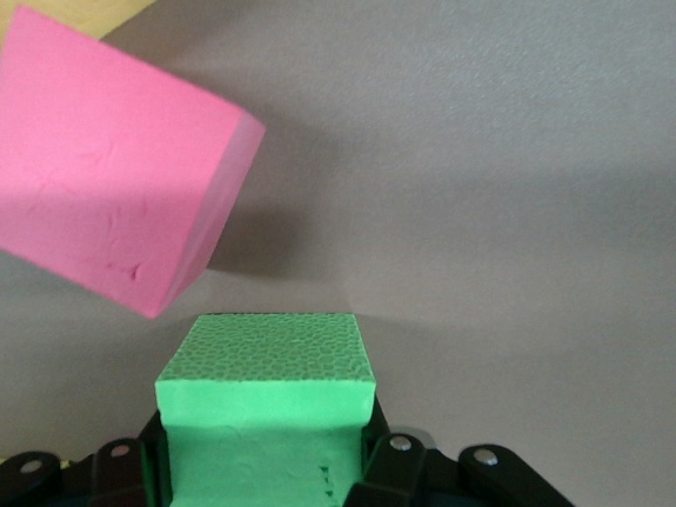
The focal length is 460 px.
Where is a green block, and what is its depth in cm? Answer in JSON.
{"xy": [265, 395], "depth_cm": 11.7}
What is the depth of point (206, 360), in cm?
13.0
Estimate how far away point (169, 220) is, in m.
0.112
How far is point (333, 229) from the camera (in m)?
0.173
